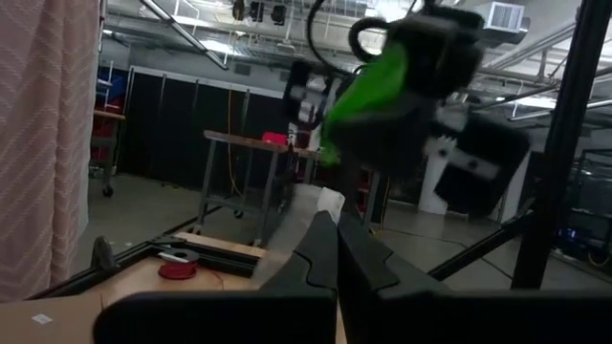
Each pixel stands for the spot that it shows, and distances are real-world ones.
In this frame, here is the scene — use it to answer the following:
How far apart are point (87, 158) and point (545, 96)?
5.441 meters

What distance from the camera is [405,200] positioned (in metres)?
5.319

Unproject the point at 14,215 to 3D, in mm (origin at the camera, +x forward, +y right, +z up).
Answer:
(954, -913, -127)

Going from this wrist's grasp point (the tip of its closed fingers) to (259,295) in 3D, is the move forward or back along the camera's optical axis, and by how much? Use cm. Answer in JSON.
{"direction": "back", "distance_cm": 7.3}

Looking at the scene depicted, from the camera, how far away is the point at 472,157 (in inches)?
8.17

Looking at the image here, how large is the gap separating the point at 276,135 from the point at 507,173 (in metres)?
3.252

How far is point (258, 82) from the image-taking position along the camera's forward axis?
4.969 metres

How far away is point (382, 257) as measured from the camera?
0.072m

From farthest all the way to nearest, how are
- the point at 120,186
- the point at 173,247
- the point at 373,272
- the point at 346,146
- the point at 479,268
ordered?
the point at 120,186 → the point at 479,268 → the point at 173,247 → the point at 346,146 → the point at 373,272

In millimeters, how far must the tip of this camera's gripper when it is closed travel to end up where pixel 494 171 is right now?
146

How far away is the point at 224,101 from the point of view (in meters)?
4.748

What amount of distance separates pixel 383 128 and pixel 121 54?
6.027m

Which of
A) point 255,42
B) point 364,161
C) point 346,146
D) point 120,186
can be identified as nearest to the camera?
point 346,146

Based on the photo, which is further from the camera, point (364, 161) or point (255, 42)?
point (255, 42)

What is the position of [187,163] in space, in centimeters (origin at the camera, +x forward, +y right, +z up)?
(476.7, -185.3, 16.8)

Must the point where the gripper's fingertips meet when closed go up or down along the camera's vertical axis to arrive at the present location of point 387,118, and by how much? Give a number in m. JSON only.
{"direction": "up", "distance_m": 0.055}

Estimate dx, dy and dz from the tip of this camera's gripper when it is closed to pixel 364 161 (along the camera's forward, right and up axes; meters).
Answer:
(0.094, 0.027, 0.027)

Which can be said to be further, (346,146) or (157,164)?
(157,164)

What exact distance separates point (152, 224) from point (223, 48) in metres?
3.118

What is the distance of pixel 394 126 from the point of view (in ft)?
0.661

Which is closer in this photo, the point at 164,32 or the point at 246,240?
the point at 246,240

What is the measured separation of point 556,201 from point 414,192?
497.8 cm

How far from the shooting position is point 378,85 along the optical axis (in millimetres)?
215

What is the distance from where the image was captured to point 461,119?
0.213 meters

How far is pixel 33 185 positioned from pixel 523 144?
50.87 inches

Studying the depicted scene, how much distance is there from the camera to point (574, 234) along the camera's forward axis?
14.111 feet

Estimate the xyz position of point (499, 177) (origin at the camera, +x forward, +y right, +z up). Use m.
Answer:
(0.200, 0.125, -0.002)
